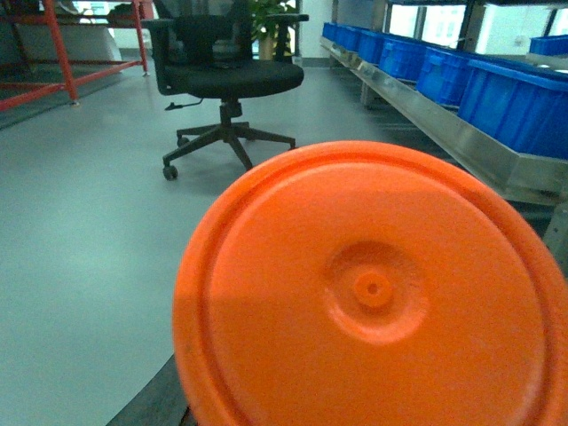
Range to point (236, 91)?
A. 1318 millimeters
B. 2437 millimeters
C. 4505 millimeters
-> A. 1318 millimeters
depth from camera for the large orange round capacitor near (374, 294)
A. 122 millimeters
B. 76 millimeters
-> B. 76 millimeters
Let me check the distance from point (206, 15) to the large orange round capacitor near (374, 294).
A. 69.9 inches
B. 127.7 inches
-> A. 69.9 inches
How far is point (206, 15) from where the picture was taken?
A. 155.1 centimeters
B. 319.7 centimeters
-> A. 155.1 centimeters
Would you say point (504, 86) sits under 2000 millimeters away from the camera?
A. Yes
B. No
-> A. Yes
